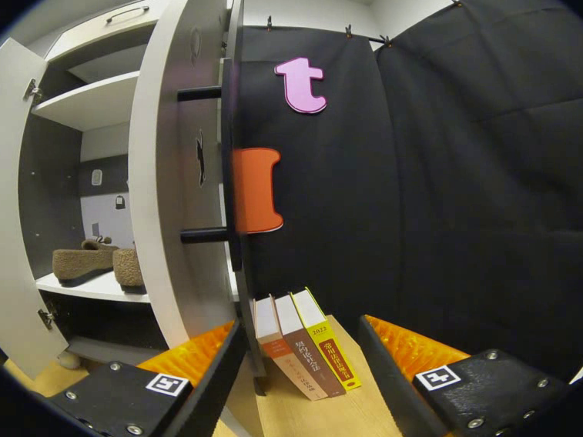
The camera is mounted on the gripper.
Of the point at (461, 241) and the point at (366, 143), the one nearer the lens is the point at (461, 241).
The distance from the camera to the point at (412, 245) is 937 millimeters.
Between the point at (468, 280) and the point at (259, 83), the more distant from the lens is the point at (259, 83).
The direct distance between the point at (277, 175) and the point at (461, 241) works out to 732 millimeters.
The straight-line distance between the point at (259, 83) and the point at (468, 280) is 1182 millimeters.
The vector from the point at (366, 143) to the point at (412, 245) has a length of 514 millimeters.
